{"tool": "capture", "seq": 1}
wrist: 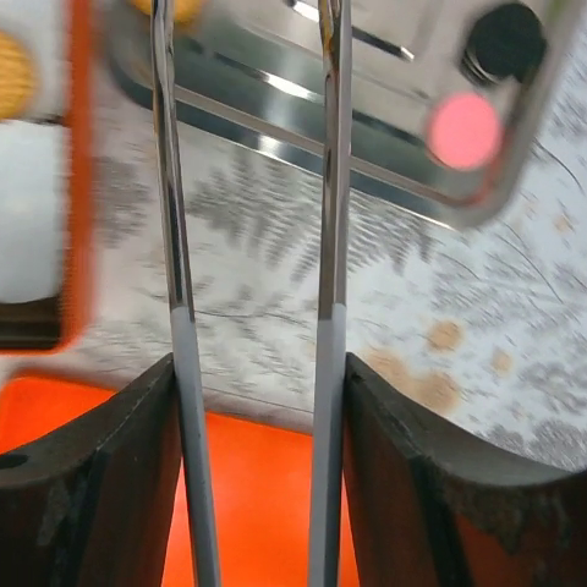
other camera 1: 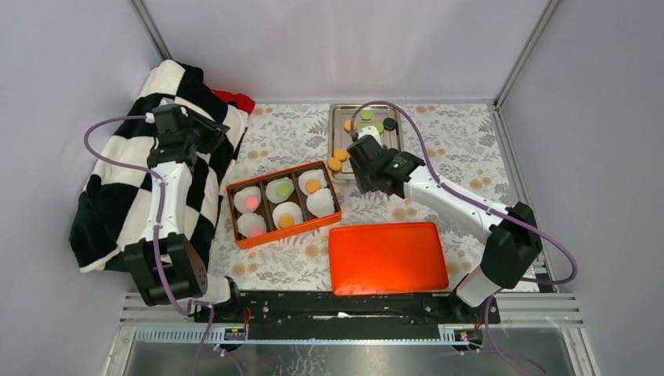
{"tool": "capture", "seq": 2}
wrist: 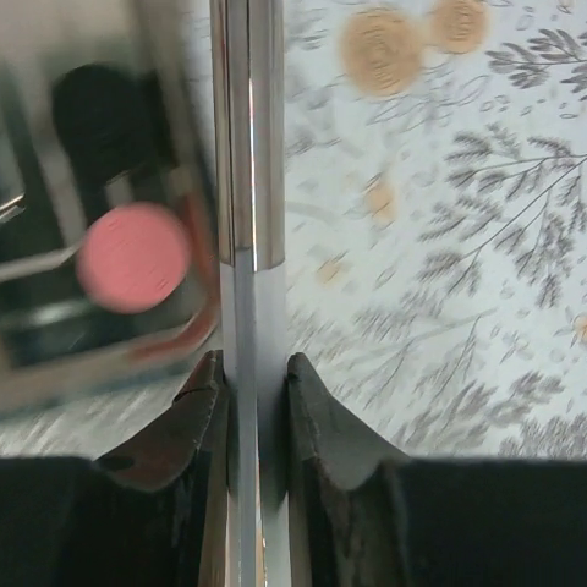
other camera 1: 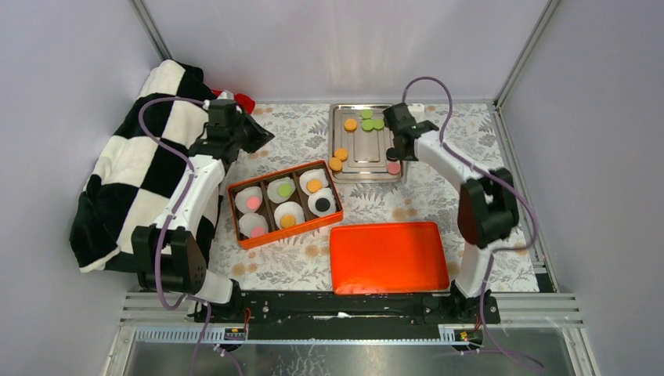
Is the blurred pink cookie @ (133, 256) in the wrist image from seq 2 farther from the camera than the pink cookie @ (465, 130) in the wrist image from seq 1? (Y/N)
N
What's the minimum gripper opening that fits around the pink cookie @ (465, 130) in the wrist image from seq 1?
around 4.6 centimeters
